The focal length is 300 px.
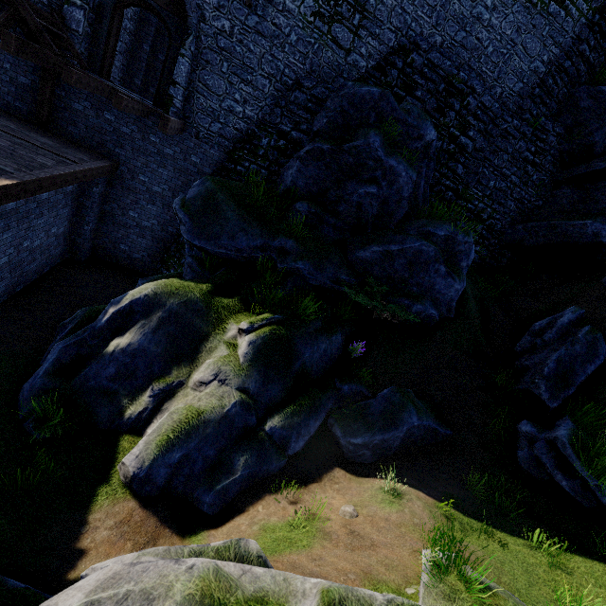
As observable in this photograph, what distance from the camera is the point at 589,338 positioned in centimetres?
975

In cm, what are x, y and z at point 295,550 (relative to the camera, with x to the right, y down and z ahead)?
(-11, 391, 479)

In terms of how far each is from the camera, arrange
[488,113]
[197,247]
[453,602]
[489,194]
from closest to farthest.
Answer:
[453,602] < [197,247] < [488,113] < [489,194]

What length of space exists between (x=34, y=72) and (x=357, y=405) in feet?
47.3

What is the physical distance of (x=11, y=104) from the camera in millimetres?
9992

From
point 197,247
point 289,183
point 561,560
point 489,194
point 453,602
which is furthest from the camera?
point 489,194

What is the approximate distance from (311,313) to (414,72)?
10.6 m

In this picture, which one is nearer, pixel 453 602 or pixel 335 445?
pixel 453 602

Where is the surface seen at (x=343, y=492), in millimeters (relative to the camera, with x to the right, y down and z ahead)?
(892, 4207, 6715)

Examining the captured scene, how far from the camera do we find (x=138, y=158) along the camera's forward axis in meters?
11.4

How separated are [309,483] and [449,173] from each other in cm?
1315

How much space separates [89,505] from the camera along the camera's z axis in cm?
505

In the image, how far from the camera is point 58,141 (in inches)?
388

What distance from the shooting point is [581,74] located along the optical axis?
42.7 feet

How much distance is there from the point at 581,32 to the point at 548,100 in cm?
248

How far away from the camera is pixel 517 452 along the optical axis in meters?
8.12

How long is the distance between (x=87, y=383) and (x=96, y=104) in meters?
9.78

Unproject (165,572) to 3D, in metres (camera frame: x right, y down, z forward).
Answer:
(-1.10, 2.15, 2.42)

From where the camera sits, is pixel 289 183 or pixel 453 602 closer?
pixel 453 602

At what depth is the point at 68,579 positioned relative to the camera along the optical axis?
411 centimetres

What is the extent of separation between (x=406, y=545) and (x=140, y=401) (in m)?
5.66

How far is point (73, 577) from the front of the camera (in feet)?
13.6

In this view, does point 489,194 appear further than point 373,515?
Yes
